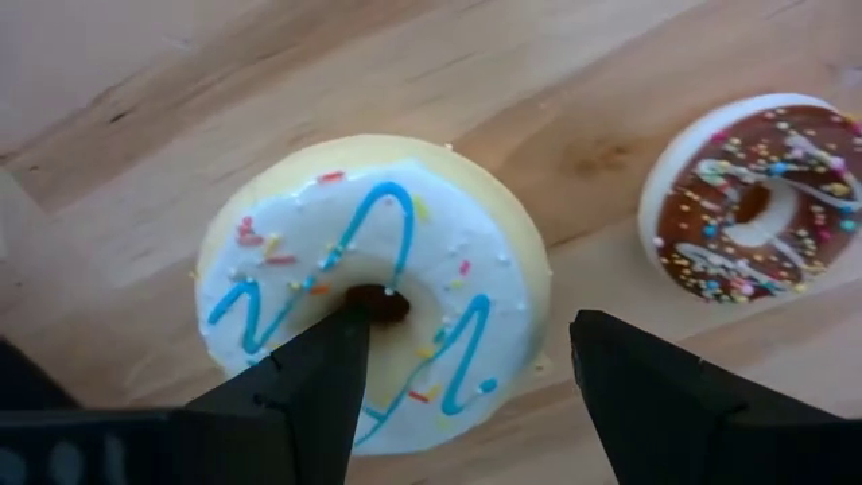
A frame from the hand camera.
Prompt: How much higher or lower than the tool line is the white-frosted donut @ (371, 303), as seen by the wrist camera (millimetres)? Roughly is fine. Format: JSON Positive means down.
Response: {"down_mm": -8}

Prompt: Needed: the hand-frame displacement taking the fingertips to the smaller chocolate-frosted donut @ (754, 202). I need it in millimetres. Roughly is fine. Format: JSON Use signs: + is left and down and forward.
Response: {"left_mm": -66, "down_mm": -30, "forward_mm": 3}

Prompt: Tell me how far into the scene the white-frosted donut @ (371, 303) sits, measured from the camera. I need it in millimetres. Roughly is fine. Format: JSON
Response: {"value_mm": 102}

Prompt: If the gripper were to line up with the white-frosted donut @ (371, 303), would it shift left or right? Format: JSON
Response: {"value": "left"}

